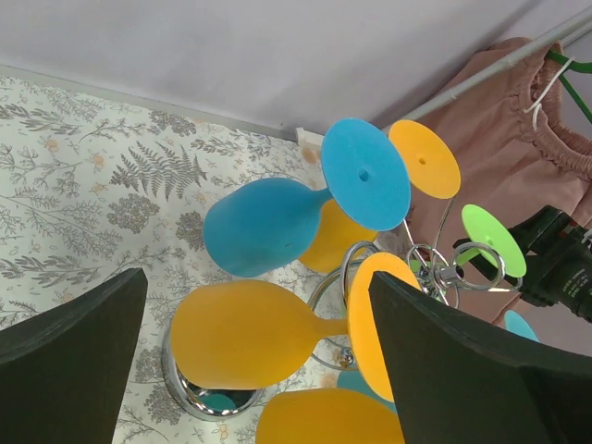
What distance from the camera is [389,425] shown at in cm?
26.9

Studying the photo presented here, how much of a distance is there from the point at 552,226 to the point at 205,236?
369mm

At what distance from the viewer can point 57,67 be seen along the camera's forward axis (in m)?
0.523

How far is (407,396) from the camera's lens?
0.115 m

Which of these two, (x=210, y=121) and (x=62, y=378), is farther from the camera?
(x=210, y=121)

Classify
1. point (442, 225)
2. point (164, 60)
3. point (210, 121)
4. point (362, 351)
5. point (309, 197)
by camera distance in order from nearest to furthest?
point (362, 351) < point (309, 197) < point (164, 60) < point (210, 121) < point (442, 225)

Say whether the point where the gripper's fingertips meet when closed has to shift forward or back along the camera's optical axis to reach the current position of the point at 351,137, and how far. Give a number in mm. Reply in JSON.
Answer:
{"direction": "forward", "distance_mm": 109}

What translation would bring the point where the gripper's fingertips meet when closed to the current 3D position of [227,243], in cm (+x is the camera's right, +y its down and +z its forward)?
(-4.5, -0.2, 18.7)

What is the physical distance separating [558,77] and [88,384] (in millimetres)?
798

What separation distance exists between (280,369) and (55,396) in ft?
0.623

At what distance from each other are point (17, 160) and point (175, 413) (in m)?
0.351

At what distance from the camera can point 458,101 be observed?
79.5 centimetres

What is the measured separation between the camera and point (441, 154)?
0.351 meters

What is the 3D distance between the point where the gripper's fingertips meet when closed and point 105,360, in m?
0.060

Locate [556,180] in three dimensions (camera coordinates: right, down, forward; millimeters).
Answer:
(390, -62, 626)

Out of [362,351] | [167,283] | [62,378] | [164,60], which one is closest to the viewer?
[62,378]

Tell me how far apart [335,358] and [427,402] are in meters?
0.570

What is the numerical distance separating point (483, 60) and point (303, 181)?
396 millimetres

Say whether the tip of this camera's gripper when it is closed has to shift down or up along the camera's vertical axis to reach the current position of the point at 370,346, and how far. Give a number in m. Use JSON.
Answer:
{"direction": "down", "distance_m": 0.038}

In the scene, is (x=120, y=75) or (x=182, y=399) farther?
(x=120, y=75)

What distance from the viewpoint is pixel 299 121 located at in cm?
82.6

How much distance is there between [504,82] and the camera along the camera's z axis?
2.373ft

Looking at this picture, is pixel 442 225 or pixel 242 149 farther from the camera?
pixel 442 225

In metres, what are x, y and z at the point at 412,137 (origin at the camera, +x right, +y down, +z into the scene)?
(0.096, -0.071, 0.341)

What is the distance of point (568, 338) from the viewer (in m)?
0.783

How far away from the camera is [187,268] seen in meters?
0.534

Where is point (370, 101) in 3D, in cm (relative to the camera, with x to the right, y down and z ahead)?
(15.1, -24.8, 83.2)
